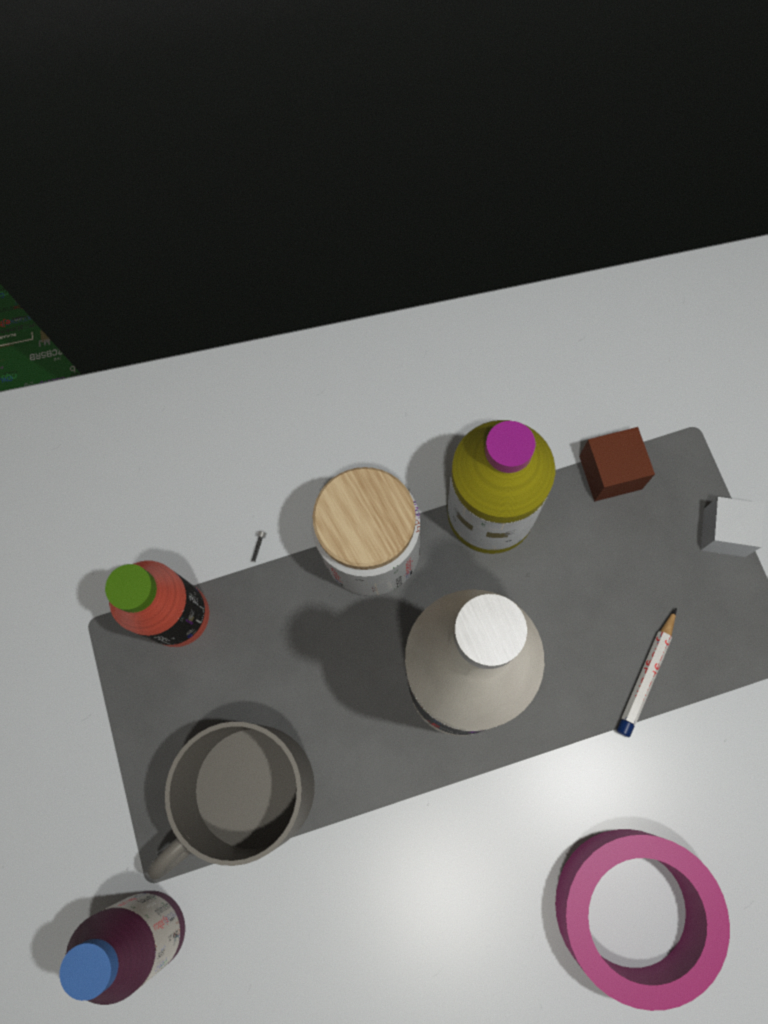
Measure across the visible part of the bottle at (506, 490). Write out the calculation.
Actual size ≈ 6.6 cm
Edge pixels: (452, 463), (541, 508)
Size in the image = √((541 - 452)² + (508 - 463)²) = 100 px
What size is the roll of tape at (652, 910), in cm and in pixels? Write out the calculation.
Actual size ≈ 10.5 cm
Edge pixels: (579, 965), (708, 869)
Size in the image = √((708 - 579)² + (965 - 869)²) = 161 px
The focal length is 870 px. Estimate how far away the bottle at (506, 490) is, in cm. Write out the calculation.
Depth = focal length × actual size / size in the image = 870 × 6.6 / 100 = 57.4 cm
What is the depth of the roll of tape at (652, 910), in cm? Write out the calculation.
Depth = focal length × actual size / size in the image = 870 × 10.5 / 161 = 56.7 cm
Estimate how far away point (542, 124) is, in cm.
87.9
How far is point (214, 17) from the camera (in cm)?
67.9
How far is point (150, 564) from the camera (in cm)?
59.8
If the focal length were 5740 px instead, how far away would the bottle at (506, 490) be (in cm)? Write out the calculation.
Depth = focal length × actual size / size in the image = 5740 × 6.6 / 100 = 378.8 cm
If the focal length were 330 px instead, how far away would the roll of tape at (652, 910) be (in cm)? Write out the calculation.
Depth = focal length × actual size / size in the image = 330 × 10.5 / 161 = 21.5 cm
